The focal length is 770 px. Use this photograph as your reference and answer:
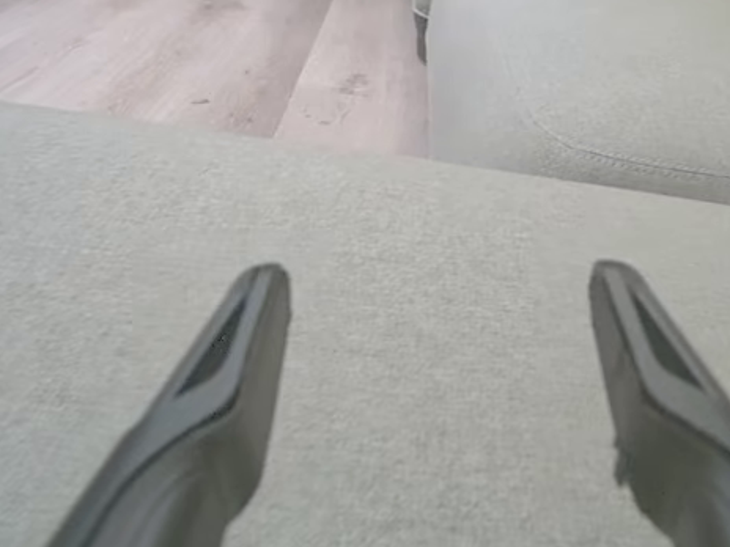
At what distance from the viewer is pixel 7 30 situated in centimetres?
154.3

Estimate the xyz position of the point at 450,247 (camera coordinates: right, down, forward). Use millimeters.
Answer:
(38, -12, 340)

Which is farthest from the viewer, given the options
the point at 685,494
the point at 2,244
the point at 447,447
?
the point at 2,244

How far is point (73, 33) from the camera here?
62.39 inches

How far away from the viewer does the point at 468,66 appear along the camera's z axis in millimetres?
875

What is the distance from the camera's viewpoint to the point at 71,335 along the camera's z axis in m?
0.26

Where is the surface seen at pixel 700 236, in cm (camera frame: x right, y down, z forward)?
(17.4, -1.9, 38.6)

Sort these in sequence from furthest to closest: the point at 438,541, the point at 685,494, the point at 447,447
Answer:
1. the point at 447,447
2. the point at 438,541
3. the point at 685,494

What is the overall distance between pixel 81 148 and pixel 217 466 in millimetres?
347

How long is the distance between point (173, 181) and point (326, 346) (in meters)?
0.14

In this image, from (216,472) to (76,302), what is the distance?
0.707 ft

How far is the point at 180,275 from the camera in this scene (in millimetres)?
298

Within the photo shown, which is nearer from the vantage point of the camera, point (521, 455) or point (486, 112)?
point (521, 455)

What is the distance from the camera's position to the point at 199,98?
4.587 feet

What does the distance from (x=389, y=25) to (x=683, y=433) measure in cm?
200.0

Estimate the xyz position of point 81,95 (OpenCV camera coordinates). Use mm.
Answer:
(-478, -304, 1331)

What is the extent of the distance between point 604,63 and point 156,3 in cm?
140.5

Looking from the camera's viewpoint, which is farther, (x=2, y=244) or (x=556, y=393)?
(x=2, y=244)

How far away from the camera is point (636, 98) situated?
25.73 inches

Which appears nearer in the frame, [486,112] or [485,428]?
[485,428]

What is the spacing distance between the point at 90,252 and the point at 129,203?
4.6cm

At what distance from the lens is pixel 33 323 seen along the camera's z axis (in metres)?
0.27

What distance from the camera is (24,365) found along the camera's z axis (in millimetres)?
251
